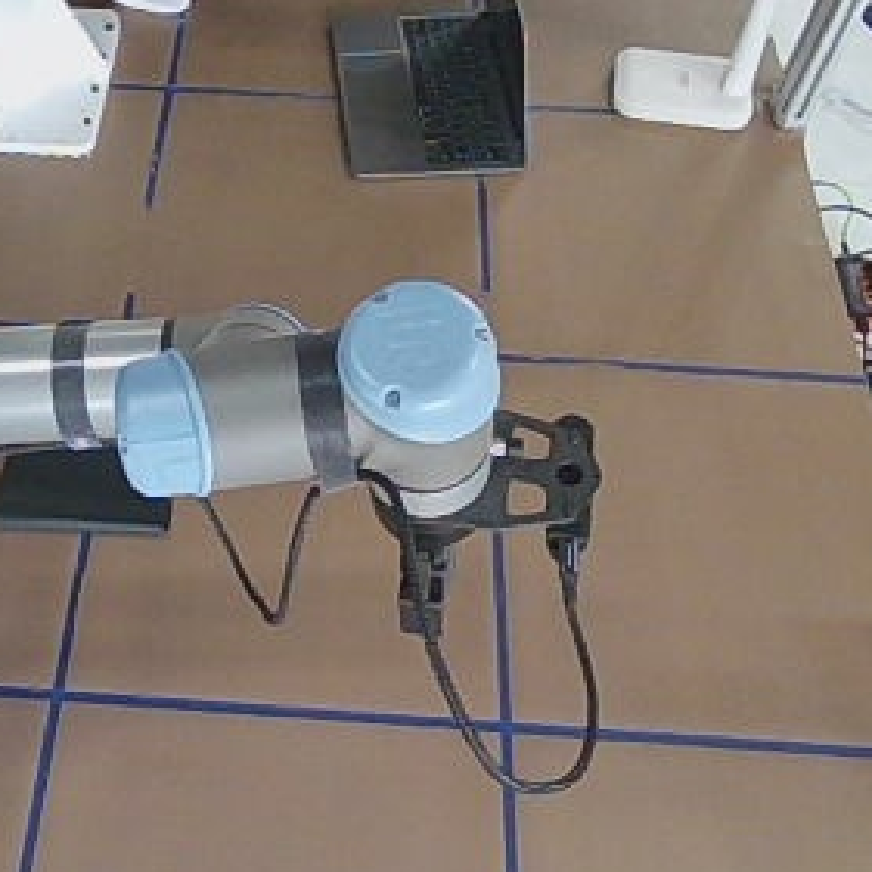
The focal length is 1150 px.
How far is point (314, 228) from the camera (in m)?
1.345
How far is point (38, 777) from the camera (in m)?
0.981
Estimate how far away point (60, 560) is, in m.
1.098
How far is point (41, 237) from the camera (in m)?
1.340
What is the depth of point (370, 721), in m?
1.013
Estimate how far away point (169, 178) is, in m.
1.390
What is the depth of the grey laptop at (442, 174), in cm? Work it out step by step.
True span ≈ 20.4 cm
Opposite edges: (358, 178), (525, 169)
Span in the image = √((525 − 358)² + (178 − 169)²) = 167 px
Depth = focal length × true span / span in the image = 1150 × 20.4 / 167 = 140.5 cm
